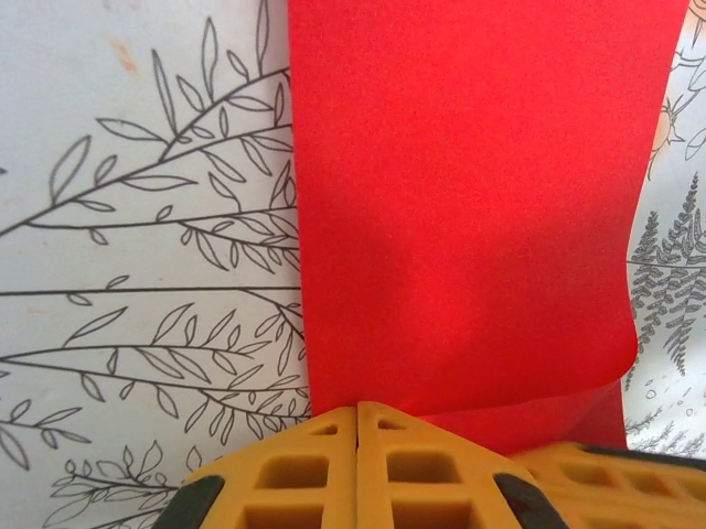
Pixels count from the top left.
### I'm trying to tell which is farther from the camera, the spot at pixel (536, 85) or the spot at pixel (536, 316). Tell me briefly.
That's the spot at pixel (536, 316).

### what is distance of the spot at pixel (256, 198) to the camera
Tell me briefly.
Maybe 0.066 meters.

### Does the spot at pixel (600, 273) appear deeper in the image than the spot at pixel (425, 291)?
Yes

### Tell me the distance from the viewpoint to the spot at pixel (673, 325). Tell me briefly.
Roughly 0.155 meters.

